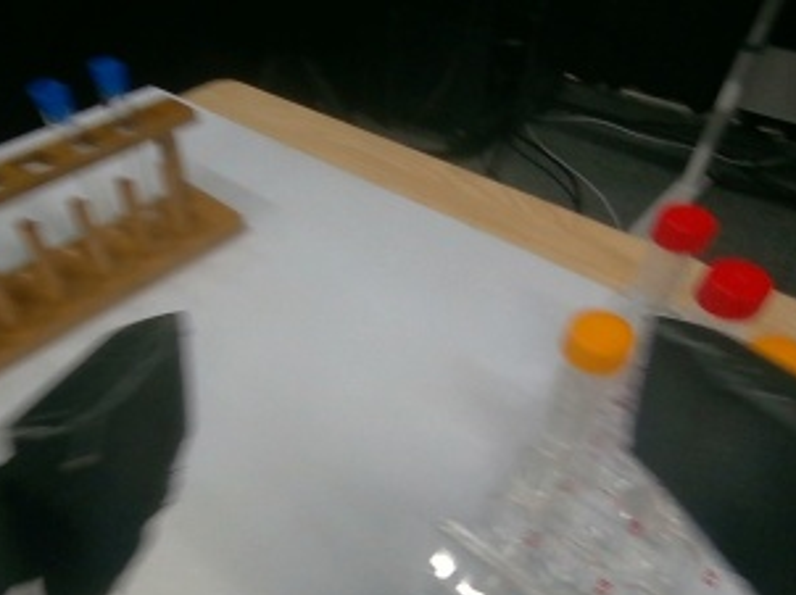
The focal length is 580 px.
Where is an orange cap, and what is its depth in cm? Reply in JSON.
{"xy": [599, 333], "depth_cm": 18.2}
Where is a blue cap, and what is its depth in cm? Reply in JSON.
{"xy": [51, 98], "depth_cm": 31.9}
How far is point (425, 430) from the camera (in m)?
0.299
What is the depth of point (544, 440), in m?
0.294
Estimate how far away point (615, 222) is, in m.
1.475
